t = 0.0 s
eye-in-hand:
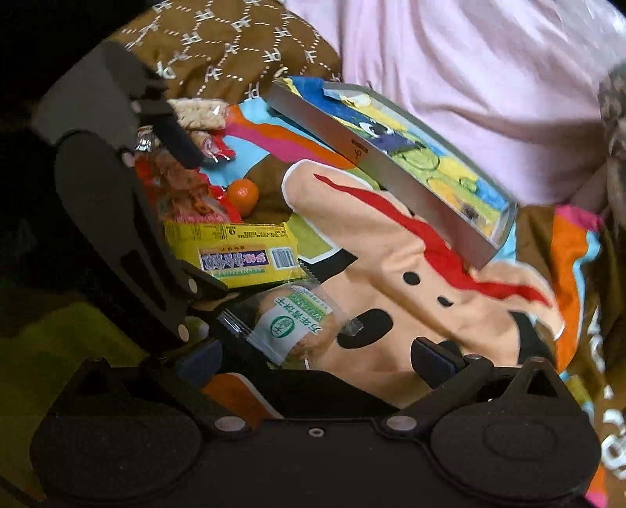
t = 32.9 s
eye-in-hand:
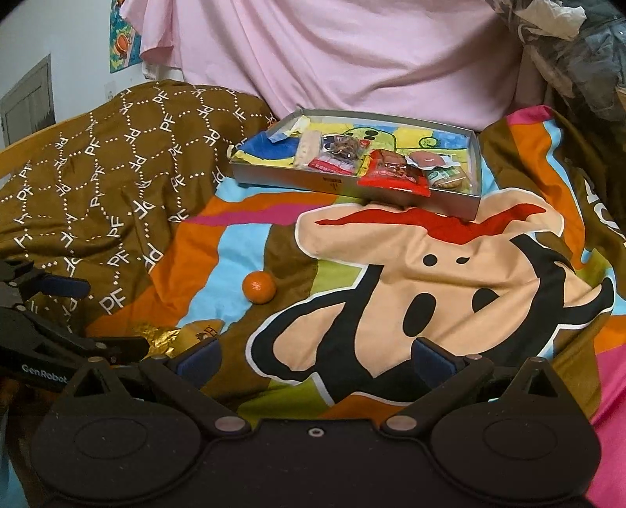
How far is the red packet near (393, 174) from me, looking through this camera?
32.1 centimeters
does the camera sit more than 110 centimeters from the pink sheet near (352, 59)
no
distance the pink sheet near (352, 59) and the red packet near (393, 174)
33.6 centimeters
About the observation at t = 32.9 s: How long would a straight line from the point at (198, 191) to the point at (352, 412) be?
36.4 centimeters
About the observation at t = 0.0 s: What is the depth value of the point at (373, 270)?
23.3 centimeters
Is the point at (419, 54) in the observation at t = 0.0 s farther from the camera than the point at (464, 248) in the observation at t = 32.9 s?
yes
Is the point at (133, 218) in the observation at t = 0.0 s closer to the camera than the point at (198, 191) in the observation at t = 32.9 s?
yes
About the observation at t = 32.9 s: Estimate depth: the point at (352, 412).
18.0 centimeters
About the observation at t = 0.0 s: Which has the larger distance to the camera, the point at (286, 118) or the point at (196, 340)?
the point at (286, 118)
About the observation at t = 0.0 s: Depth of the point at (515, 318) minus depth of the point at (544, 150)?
-21.2 centimeters
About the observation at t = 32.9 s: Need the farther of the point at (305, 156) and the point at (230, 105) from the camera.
the point at (230, 105)
